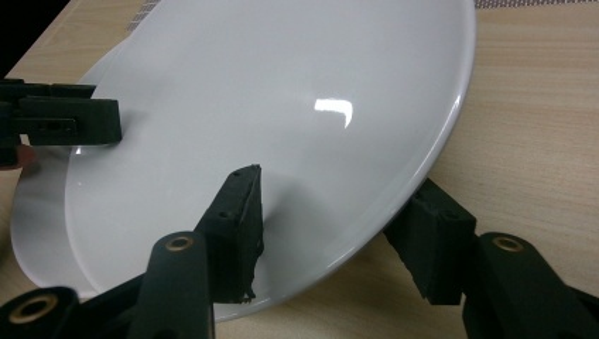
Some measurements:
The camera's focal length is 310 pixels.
Please identify which of the surface at <14, 266> and the surface at <192, 257> is nearest the camera. Reply in plain English. The surface at <14, 266> and the surface at <192, 257> differ in depth, and the closer of them is the surface at <192, 257>.
How far from the camera would you say the surface at <392, 165> is? Reply in plain English. In this image, the depth of the surface at <392, 165> is roughly 84 mm.
Give me the depth of the surface at <55, 242>. Reply in plain English. The depth of the surface at <55, 242> is 153 mm.
distance from camera to the surface at <353, 198>? Reply in plain English. The estimated depth of the surface at <353, 198> from the camera is 87 mm.
The surface at <228, 164> — depth? Reply in plain English. Seen from the camera, the surface at <228, 164> lies at a depth of 129 mm.
Need depth of the surface at <434, 68> from the camera. Reply in plain English. In this image, the depth of the surface at <434, 68> is roughly 84 mm.
In the actual world, the surface at <392, 165> is how far from the surface at <55, 242>? Reply in plain English. The segment joining the surface at <392, 165> and the surface at <55, 242> has a length of 167 mm.
